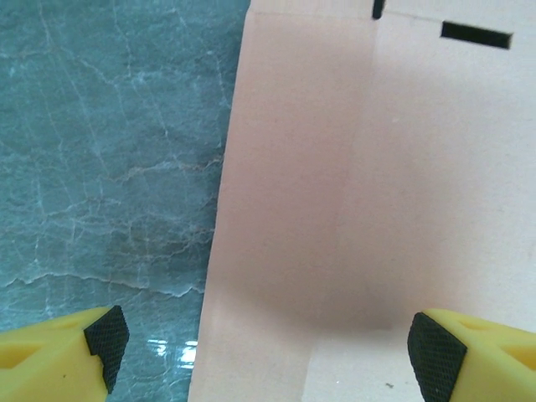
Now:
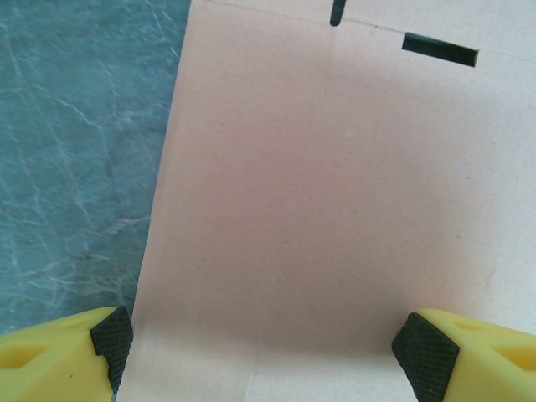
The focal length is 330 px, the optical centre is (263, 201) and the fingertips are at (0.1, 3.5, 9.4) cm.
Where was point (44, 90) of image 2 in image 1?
[70, 52]
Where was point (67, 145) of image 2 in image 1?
[88, 100]
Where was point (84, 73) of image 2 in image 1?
[104, 38]
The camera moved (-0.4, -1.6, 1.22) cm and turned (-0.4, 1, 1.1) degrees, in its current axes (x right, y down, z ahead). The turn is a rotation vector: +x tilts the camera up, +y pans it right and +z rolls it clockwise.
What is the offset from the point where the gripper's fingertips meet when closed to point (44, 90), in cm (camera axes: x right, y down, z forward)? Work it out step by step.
Same point in image 1: (70, 52)
Lens distortion: small
With the camera's turn undone = (70, 52) rotated by (0.4, -1, -1.1) degrees = (59, 51)
Parallax in y = 51 − 90 = -39 px
Pixels from centre = 51 − 201 = -150 px
Depth = (focal length × move down − pixels from centre × move ahead) ÷ parallax = (330 × (-1.6) − (-150) × 1.22) ÷ (-39) = (-528 − (-183)) ÷ (-39) = -345 ÷ (-39) = 8.8 cm
Right of the camera = (x − centre x) × depth ÷ focal length = (44 − 263) × 8.8 ÷ 330 = -5.8 cm
Down from the camera = (y − centre y) × depth ÷ focal length = (90 − 201) × 8.8 ÷ 330 = -3.0 cm
Offset = (right, down, depth) − fingertips = (-5.8, -3.0, 8.8) − (0.1, 3.5, 9.4) = (-5.9, -6.5, -0.6) cm
Is that point where the fingertips would close? no
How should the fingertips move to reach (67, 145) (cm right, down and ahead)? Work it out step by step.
Same point in image 1: (88, 100)
Lens distortion: small
With the camera's turn undone = (88, 100) rotated by (0.4, -1, -1.1) degrees = (78, 100)
Parallax in y = 100 − 145 = -45 px
Pixels from centre = 100 − 201 = -101 px
Depth = (focal length × move down − pixels from centre × move ahead) ÷ parallax = (330 × (-1.6) − (-101) × 1.22) ÷ (-45) = (-528 − (-123.22)) ÷ (-45) = -404.78 ÷ (-45) = 9.0 cm
Right of the camera = (x − centre x) × depth ÷ focal length = (67 − 263) × 9.0 ÷ 330 = -5.3 cm
Down from the camera = (y − centre y) × depth ÷ focal length = (145 − 201) × 9.0 ÷ 330 = -1.5 cm
Offset = (right, down, depth) − fingertips = (-5.3, -1.5, 9.0) − (0.1, 3.5, 9.4) = (-5.4, -5.0, -0.4) cm
Is that point where the fingertips would close? no
